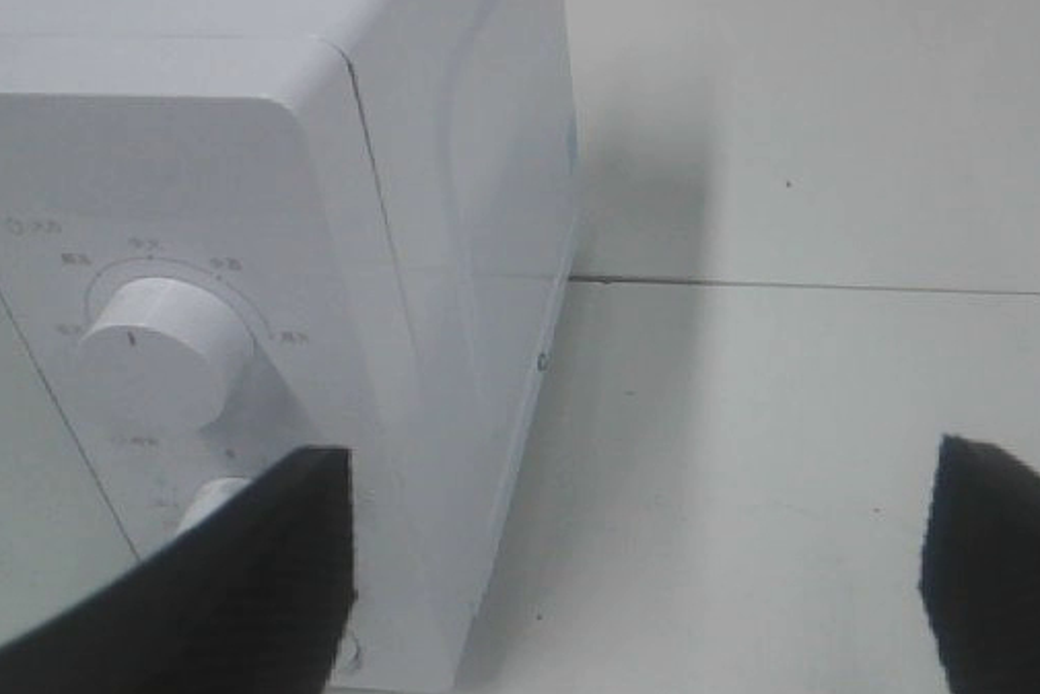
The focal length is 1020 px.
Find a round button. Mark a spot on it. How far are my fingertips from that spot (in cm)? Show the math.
Where the fingertips would meet: at (639, 517), depth ≈ 12.0 cm
Round button: at (165, 353), depth ≈ 24.7 cm
Ahead = object depth - fingertip depth = 24.7 - 12.0 = 12.7 cm
Right of the fingertips ≈ -11.3 cm
Down from the fingertips ≈ -0.7 cm
Distance = sqrt(ahead^2 + right^2 + down^2) = sqrt(12.7^2 + (-11.3)^2 + (-0.7)^2) = 17.0 cm
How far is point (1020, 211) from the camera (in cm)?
60.6
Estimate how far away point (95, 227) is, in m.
0.247
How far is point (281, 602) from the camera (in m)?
0.098
